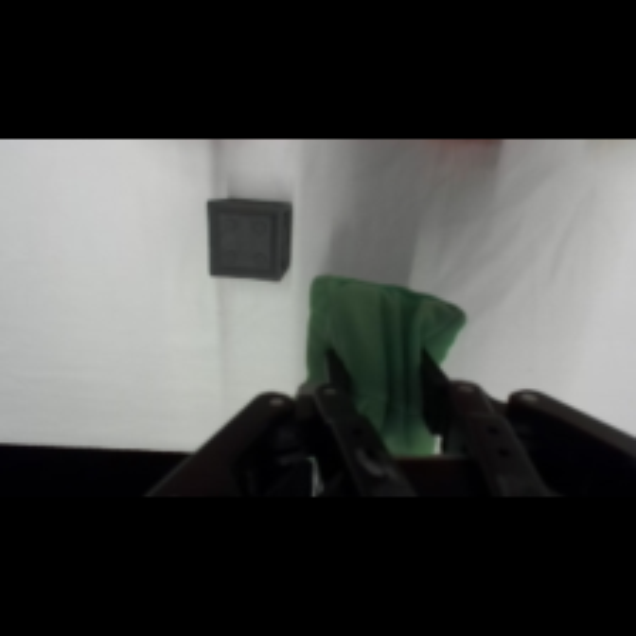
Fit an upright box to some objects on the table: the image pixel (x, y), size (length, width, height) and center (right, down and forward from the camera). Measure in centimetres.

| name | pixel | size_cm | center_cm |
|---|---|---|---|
| dark gray cube | [248, 239] | [6.0, 5.6, 4.9] | [-5.1, -6.6, 28.0] |

